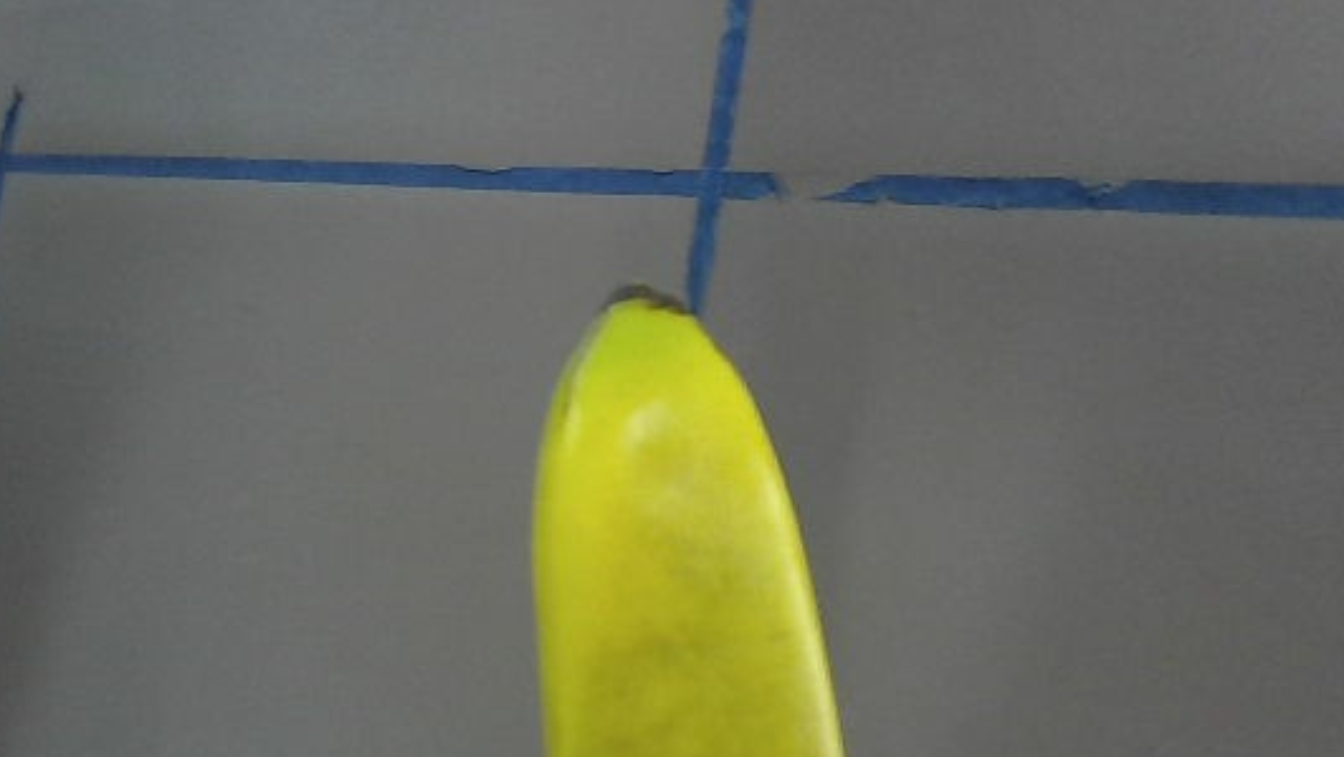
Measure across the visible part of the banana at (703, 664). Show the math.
Actual size ≈ 3.5 cm
Opposite edges: (542, 683), (824, 651)
Size in the image = √((824 - 542)² + (683 - 651)²) = 284 px
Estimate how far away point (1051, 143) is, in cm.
37.4
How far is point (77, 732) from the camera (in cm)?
53.1
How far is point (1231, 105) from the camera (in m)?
0.35
